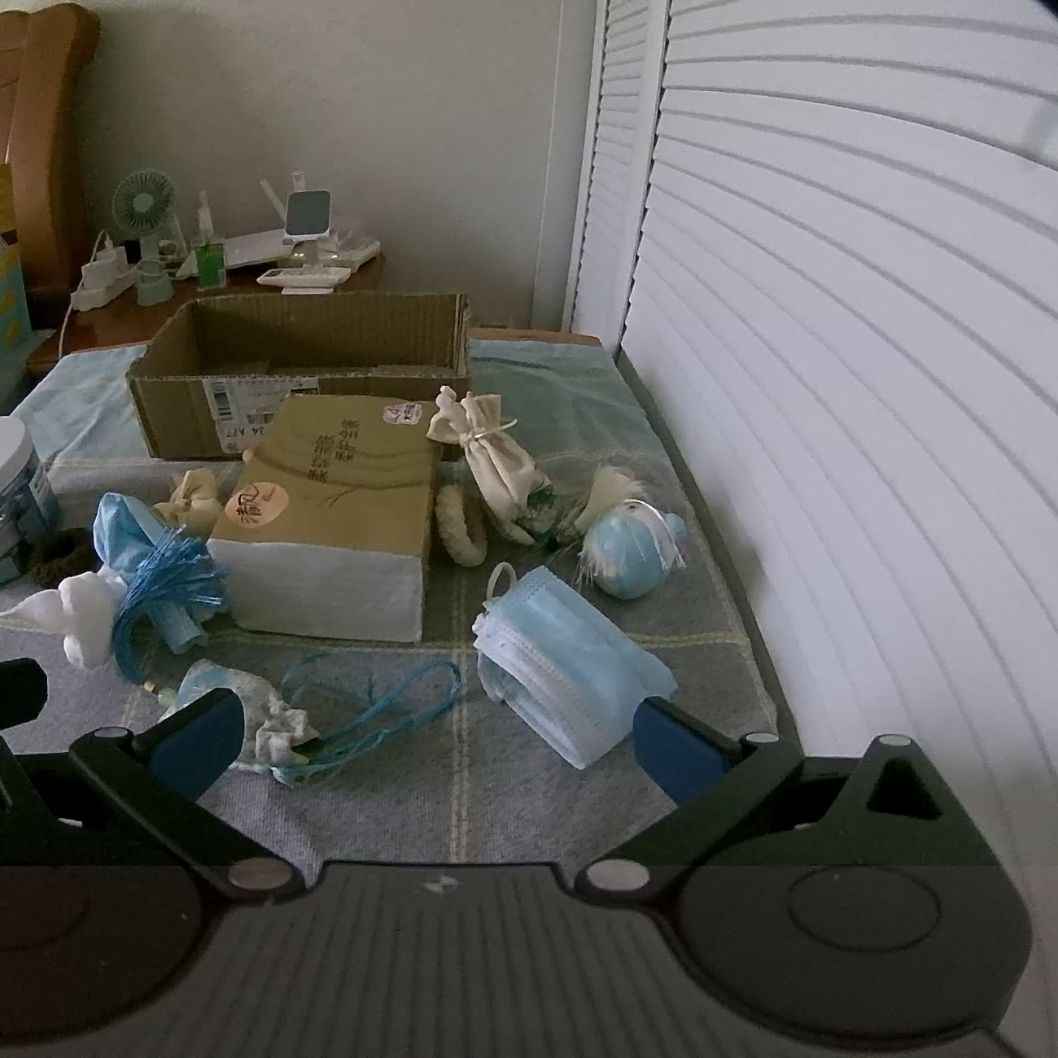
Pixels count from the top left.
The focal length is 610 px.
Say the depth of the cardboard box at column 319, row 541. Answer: 24.9 cm
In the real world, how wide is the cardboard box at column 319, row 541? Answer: 9.4 cm
